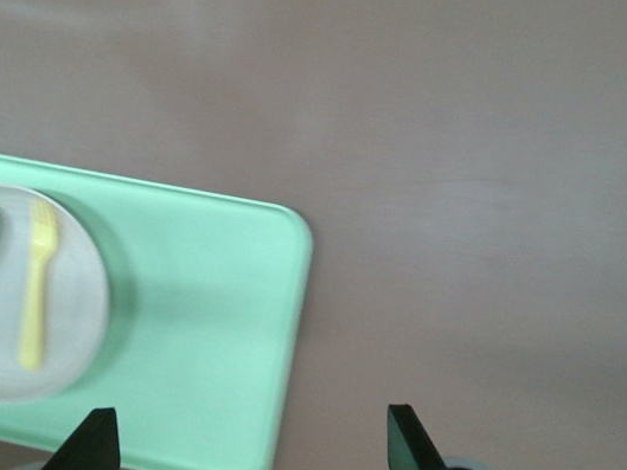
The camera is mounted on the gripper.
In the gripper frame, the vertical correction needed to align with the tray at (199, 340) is 55 millimeters down.
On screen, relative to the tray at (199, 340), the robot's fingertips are lower.
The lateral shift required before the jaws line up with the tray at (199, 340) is 64 millimeters left.
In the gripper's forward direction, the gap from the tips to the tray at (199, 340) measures 251 millimeters.
